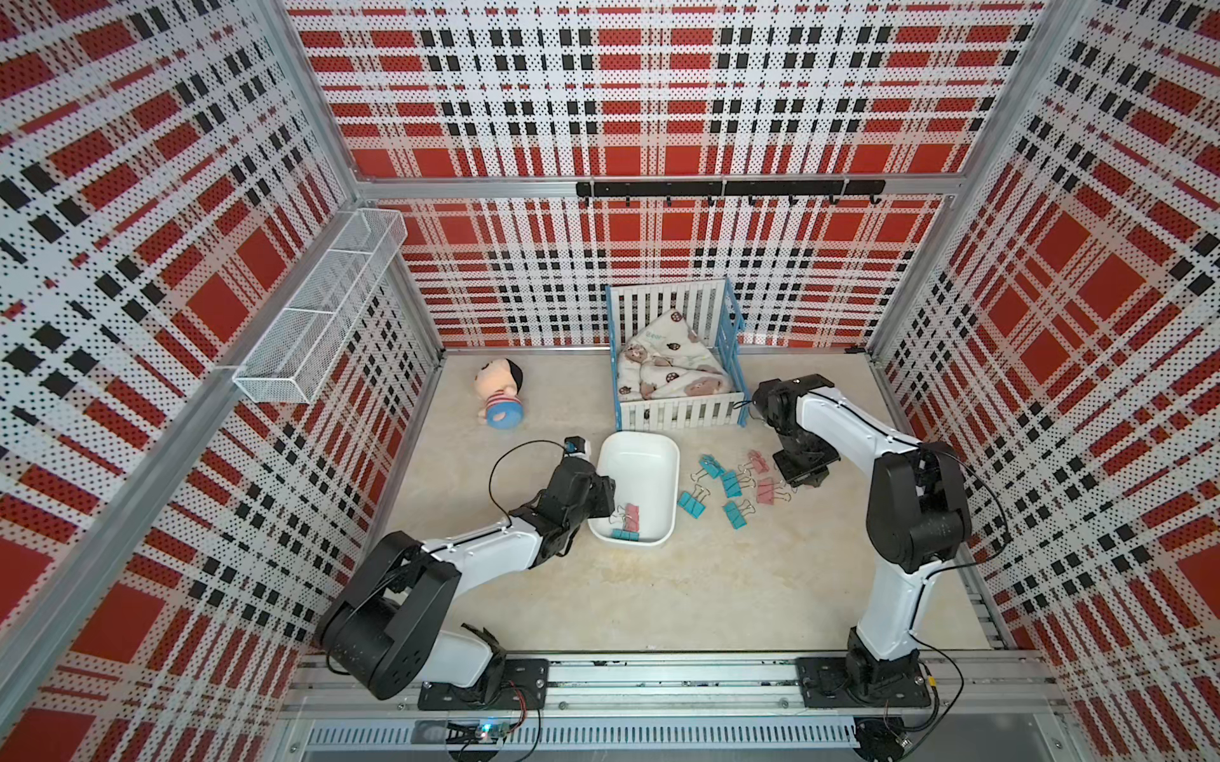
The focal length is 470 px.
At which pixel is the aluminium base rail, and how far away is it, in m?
(600, 704), 0.742 m
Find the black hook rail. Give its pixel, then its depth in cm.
(835, 191), 89.9 cm
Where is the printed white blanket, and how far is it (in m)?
(666, 360), 1.185 m
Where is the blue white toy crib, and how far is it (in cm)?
(678, 362), 117.5 cm
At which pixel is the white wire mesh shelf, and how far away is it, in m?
(289, 363), 0.696 m
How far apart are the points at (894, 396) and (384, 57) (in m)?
1.285
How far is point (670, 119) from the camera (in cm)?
83.5
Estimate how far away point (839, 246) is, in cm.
104.8
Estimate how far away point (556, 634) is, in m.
0.808
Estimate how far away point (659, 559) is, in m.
0.881
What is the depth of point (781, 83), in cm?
79.6
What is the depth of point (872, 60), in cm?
77.0
